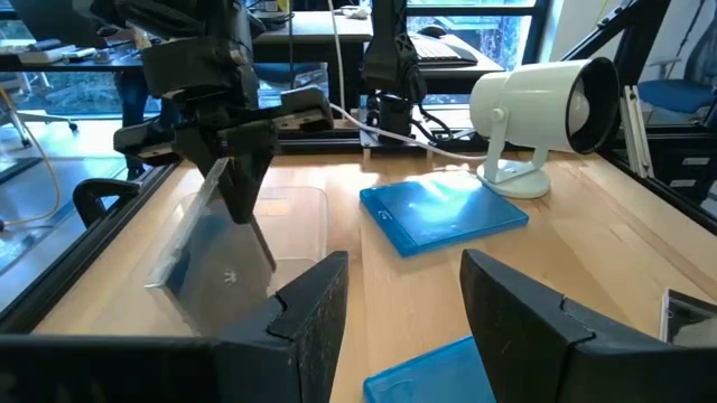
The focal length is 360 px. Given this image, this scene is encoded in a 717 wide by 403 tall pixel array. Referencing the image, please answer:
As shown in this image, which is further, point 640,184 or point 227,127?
point 640,184

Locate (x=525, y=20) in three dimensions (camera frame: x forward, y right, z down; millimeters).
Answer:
(3111, 1419, -1607)

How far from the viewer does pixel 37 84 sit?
3070mm

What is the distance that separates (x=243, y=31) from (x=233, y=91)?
0.061 m

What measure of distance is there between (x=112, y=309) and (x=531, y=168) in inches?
22.01

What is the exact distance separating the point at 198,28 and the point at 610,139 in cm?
65.5

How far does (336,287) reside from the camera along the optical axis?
88 millimetres

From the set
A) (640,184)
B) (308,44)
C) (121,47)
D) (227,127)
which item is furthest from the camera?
(121,47)

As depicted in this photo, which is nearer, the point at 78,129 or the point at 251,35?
the point at 251,35

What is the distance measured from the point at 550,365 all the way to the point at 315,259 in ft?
1.151

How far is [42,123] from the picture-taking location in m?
3.202

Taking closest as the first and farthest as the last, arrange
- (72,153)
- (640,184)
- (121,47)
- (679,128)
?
(640,184)
(679,128)
(121,47)
(72,153)

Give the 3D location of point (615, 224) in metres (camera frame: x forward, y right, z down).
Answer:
(0.455, 0.321, 0.023)

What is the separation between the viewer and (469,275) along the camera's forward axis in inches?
3.74

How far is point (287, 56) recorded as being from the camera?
86.8cm

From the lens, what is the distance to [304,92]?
0.306m

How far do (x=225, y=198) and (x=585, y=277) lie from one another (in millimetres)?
361

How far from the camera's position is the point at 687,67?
2.533 meters

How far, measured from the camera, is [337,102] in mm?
916

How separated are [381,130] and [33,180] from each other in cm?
283.1

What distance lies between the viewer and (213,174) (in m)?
0.287

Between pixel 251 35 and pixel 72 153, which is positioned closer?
pixel 251 35

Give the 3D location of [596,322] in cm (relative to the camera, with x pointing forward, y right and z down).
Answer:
(6.2, 4.1, 2.0)
